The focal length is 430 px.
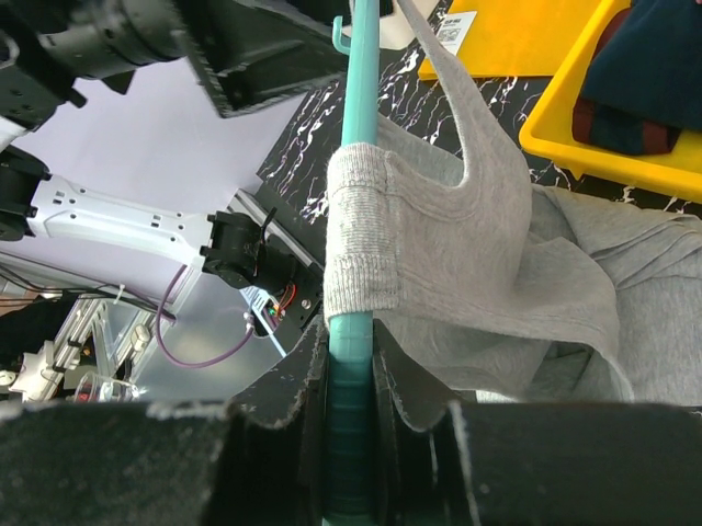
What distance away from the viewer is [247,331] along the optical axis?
686 millimetres

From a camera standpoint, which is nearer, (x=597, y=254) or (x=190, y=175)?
(x=597, y=254)

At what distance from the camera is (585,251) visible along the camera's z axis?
0.368 meters

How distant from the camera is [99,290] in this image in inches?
31.88

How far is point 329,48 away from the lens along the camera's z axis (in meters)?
0.213

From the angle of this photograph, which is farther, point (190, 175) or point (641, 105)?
point (190, 175)

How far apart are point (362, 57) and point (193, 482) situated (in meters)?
0.143

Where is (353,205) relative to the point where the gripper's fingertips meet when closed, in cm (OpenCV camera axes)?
(0.1, -3.7, -2.8)

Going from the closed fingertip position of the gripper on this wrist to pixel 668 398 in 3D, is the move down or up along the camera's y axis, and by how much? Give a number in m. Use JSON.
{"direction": "down", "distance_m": 0.076}

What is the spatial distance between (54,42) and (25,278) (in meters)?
0.635

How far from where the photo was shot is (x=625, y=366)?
1.093ft

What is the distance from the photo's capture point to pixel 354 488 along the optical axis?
0.096 m

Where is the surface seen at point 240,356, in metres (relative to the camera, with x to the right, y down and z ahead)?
(-0.182, 0.142, 0.683)

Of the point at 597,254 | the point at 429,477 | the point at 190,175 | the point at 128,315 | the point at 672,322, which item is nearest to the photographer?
the point at 429,477

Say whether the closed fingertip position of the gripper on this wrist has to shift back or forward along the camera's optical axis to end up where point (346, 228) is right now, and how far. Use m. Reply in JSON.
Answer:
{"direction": "back", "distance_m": 0.030}

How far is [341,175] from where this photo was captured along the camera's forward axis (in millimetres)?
124

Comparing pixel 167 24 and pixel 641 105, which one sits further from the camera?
pixel 641 105

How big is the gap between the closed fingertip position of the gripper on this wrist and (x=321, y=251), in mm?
497

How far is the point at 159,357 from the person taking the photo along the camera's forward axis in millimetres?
868

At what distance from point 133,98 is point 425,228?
2.441 feet

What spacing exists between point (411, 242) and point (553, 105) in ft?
1.128

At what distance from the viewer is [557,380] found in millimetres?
353

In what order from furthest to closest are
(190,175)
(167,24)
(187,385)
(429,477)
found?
(190,175)
(187,385)
(167,24)
(429,477)

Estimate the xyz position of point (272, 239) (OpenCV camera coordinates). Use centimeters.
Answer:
(-13.8, -4.7, 71.8)

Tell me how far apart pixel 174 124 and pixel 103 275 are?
320 millimetres

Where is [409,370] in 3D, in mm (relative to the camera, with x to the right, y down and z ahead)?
(12, 22, 93)

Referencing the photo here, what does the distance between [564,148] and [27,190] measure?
0.550 meters
